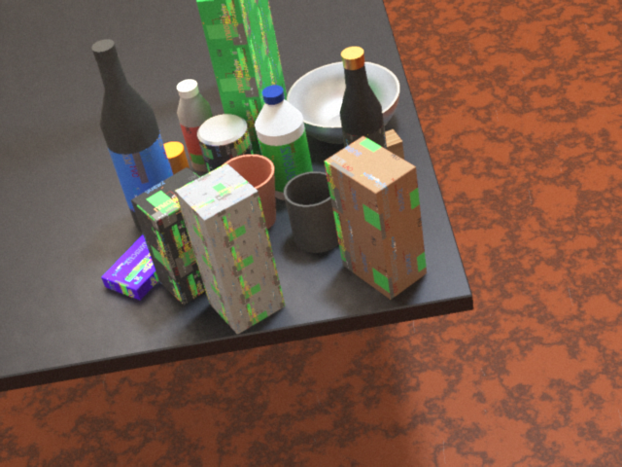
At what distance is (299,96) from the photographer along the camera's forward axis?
164.4cm

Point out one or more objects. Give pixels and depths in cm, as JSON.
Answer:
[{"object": "bottle", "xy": [129, 129], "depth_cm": 138.8}]

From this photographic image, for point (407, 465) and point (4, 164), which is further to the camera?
point (407, 465)

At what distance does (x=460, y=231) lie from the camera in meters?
2.422

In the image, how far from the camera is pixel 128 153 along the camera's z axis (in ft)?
4.632

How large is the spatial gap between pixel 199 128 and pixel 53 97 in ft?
1.492

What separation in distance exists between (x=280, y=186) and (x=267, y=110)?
124 millimetres

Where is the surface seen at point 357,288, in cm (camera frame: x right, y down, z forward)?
(6.2, 7.3, 136.7)

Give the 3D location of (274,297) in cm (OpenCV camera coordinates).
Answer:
(-4.8, 8.3, 134.1)

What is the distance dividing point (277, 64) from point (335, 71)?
96mm

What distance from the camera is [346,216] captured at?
131.5cm

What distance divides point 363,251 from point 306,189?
16.2 centimetres

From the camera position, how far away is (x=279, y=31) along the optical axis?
1.889m

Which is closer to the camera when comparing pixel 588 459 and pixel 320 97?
pixel 320 97

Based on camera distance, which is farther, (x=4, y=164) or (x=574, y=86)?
(x=574, y=86)

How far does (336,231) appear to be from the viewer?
136.1 cm

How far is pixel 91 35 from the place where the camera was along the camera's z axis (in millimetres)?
1983

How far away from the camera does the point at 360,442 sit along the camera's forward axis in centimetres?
201.7
